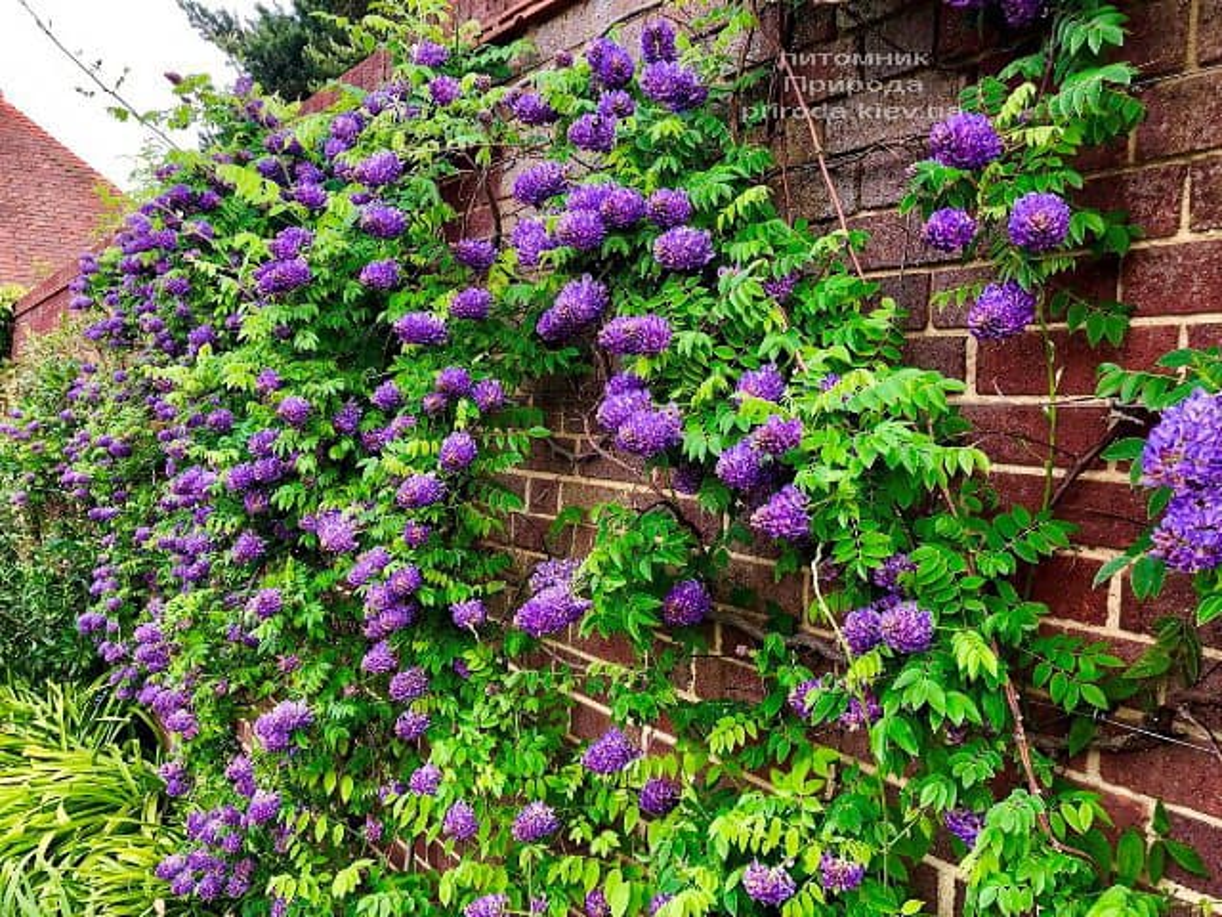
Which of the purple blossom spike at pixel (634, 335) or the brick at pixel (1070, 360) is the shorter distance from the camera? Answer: The brick.
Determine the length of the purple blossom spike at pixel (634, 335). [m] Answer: 0.082 m.
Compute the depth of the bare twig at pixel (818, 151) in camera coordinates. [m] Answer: 1.430 m.
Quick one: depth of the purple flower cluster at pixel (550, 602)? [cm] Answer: 151.4 cm.
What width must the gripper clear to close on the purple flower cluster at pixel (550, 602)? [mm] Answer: 70 mm.
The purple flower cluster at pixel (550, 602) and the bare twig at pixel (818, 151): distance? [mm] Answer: 624 mm.
